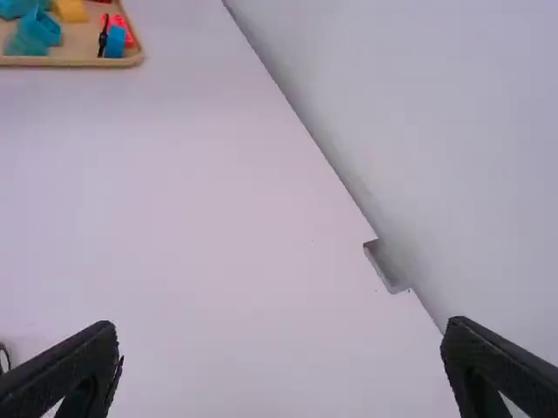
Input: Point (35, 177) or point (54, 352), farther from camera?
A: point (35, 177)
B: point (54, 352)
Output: A: point (35, 177)
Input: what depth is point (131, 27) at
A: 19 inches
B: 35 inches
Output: A: 19 inches
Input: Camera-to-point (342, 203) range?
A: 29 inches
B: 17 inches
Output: B: 17 inches
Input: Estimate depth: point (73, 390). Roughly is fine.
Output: 3 inches
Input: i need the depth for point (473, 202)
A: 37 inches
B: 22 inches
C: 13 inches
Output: C: 13 inches
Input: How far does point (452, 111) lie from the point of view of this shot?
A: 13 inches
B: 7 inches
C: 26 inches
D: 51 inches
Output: A: 13 inches
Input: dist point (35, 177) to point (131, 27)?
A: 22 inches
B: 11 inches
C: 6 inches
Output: B: 11 inches
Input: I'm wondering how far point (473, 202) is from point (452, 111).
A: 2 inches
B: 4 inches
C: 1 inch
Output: B: 4 inches
